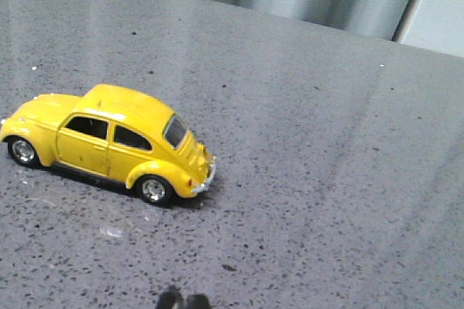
grip width for the yellow beetle: 47 millimeters.
camera range to the yellow beetle: 206 millimeters.
the yellow beetle span: 104 millimeters.
